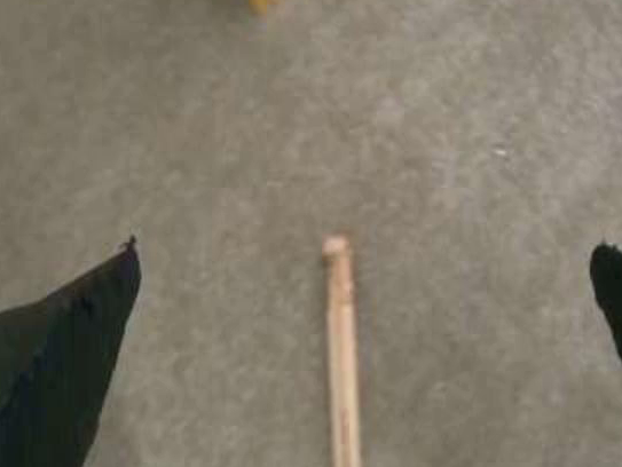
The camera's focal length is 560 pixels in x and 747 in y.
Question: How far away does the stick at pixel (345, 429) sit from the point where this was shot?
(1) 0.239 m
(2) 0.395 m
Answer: (2)

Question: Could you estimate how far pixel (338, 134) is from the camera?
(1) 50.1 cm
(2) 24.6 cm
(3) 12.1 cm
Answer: (1)

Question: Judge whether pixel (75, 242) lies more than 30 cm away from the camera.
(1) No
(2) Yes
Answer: (2)

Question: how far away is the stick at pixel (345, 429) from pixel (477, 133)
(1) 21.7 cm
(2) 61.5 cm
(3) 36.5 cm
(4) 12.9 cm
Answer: (1)

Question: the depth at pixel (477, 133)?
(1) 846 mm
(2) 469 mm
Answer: (2)

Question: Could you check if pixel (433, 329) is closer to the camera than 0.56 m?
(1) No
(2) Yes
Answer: (2)

